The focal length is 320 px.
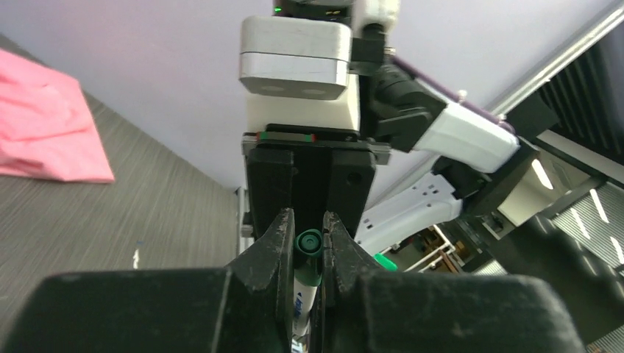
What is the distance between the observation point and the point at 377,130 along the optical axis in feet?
0.794

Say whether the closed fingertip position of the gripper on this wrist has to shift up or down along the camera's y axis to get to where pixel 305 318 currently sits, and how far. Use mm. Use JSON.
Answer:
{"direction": "down", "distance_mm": 58}

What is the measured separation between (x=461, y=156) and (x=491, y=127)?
43mm

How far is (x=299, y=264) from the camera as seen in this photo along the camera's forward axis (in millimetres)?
127

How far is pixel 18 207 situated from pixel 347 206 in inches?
13.74

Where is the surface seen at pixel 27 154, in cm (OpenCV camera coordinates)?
(-30.6, -2.6, 33.9)

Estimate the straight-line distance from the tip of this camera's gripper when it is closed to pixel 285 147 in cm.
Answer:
3.6

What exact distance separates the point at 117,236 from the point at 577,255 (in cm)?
448.4

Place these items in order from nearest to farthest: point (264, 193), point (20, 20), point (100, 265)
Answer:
point (264, 193)
point (100, 265)
point (20, 20)

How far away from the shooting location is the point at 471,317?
3.1 centimetres

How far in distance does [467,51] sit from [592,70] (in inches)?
122.93

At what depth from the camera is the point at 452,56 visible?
2.131 ft

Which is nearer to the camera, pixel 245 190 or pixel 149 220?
pixel 149 220

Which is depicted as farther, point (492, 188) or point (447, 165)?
point (447, 165)

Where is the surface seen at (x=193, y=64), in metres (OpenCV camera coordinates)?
(-0.209, -0.203, 0.561)

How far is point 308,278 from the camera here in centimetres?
13.2

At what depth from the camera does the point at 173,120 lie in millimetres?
600

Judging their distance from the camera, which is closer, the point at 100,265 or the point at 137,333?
the point at 137,333

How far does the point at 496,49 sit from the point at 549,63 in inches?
5.32

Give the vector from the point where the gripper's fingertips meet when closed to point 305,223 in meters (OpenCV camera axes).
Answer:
(-0.001, 0.008, 0.031)

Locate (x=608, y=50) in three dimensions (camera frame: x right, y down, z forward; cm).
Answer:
(244.7, -105.6, 259.7)

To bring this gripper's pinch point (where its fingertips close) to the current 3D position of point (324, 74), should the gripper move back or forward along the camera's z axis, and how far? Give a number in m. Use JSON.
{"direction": "back", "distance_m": 0.031}

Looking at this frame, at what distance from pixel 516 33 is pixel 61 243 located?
83.9 centimetres

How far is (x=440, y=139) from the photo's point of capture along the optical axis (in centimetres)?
31.3

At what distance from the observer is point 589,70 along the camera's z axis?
282.0 cm

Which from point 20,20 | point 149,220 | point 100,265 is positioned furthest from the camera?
point 20,20

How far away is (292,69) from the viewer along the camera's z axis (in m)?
0.117
